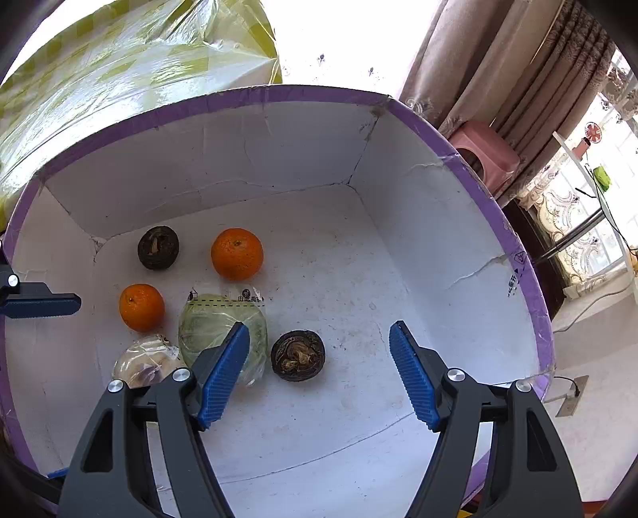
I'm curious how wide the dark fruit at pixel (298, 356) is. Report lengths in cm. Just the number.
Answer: 3.8
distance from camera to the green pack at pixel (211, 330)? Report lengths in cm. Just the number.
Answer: 13.2
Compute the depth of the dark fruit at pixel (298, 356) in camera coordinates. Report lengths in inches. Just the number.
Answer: 6.1
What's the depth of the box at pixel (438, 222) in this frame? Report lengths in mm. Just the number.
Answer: 173
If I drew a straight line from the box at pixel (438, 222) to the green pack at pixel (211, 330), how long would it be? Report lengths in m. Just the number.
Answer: 0.177
